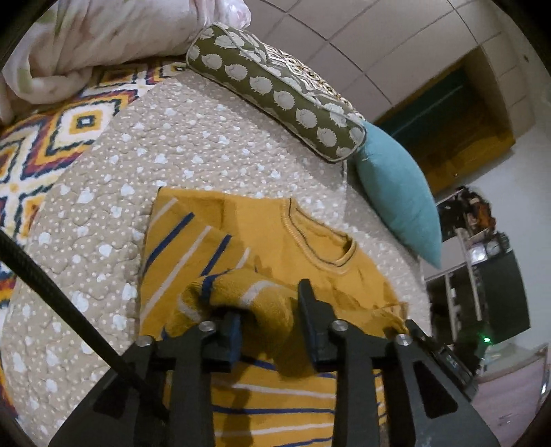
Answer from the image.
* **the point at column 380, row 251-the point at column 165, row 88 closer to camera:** The point at column 165, row 88.
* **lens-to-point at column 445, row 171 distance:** 1945 millimetres.
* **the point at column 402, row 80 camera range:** 1304 millimetres.
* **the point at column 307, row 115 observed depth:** 343 millimetres.
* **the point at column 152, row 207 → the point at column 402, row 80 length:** 2178 millimetres.
